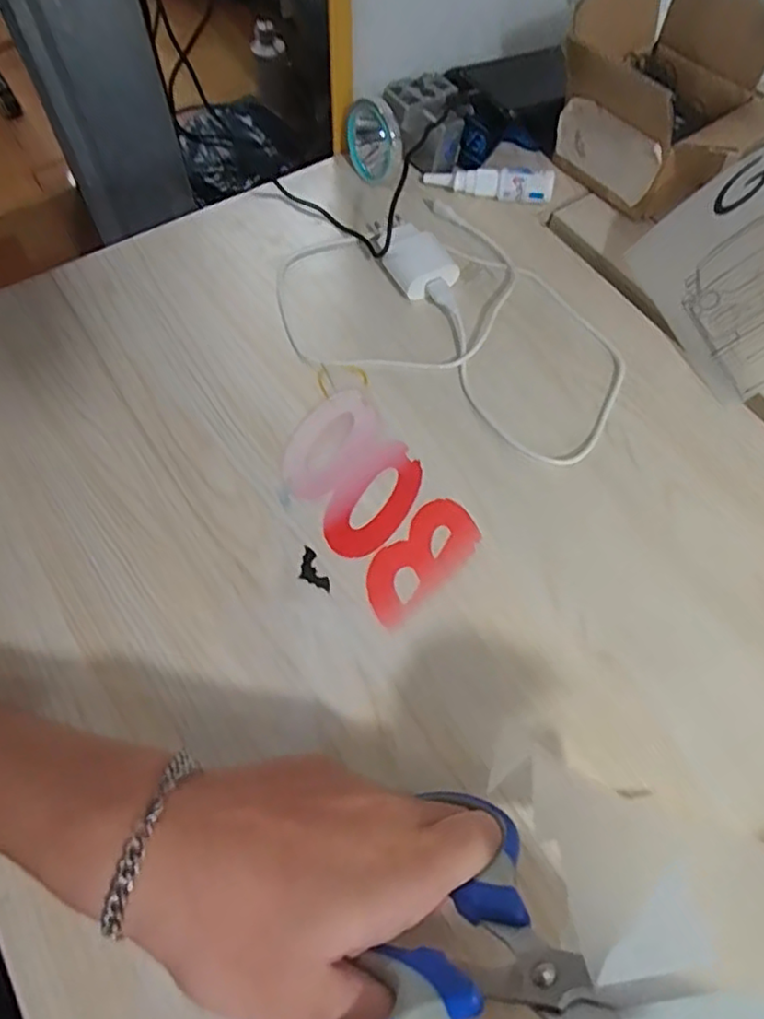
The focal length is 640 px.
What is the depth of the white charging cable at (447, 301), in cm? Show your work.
Endpoints: (279, 268), (624, 373)
Physical size ≈ 26.2 cm
Size in pixels = sqrt((624 - 279)^2 + (373 - 268)^2) = 361 px
Depth = focal length * physical size / size in pixels = 640 * 26.2 / 361 = 46.4 cm
